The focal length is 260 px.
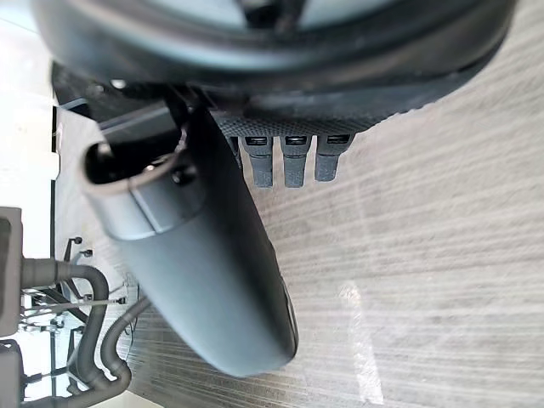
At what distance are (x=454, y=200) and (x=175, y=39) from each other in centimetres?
67.1

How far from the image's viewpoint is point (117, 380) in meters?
0.793

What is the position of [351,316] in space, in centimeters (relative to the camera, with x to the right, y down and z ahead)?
(21.0, 30.1, 70.3)

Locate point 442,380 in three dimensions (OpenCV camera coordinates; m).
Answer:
(0.372, 0.384, 0.560)

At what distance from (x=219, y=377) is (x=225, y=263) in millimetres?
1205

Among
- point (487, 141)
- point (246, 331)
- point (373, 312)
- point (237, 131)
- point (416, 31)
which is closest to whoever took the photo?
point (416, 31)

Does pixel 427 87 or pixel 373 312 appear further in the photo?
pixel 373 312

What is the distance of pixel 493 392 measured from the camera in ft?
1.640

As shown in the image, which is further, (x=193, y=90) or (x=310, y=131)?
(x=310, y=131)

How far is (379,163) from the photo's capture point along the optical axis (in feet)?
2.233

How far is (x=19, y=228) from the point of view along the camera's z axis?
0.563 meters

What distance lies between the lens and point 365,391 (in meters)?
0.667

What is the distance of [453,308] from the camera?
556mm

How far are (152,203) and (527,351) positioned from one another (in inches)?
28.13

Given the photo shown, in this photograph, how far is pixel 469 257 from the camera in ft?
1.784

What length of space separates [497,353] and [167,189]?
71.5cm

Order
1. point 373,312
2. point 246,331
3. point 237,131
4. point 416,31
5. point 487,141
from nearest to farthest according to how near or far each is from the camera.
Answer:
1. point 416,31
2. point 246,331
3. point 237,131
4. point 487,141
5. point 373,312

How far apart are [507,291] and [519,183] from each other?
0.215 metres

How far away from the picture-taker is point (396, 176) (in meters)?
0.651

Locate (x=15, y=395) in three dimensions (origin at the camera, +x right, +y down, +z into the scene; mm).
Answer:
(-511, 372, 481)

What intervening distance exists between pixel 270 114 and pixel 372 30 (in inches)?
1.26

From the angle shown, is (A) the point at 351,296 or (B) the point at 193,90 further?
(A) the point at 351,296

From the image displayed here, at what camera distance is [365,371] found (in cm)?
67.2
